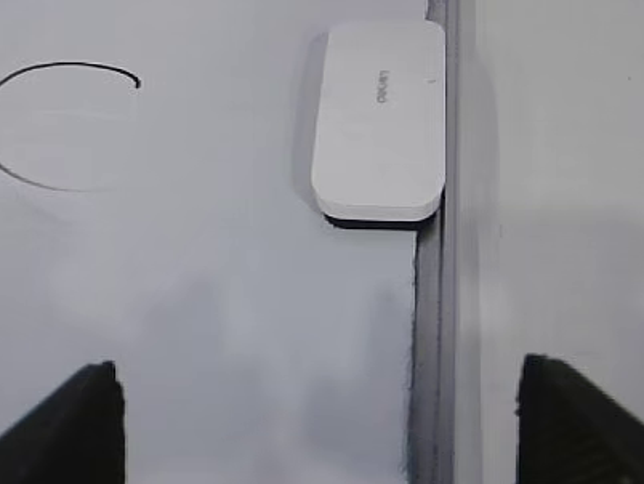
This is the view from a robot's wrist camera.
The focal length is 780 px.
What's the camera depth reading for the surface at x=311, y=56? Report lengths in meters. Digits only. 0.448
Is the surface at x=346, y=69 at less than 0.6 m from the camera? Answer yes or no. yes
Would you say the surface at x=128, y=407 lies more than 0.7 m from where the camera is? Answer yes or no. no
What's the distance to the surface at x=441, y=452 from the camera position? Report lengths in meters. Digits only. 0.305
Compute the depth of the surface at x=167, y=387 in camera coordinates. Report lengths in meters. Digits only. 0.329
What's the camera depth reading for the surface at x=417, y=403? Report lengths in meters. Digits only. 0.315
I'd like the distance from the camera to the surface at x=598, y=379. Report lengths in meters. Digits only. 0.332
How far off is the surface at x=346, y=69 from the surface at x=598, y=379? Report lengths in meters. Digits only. 0.203
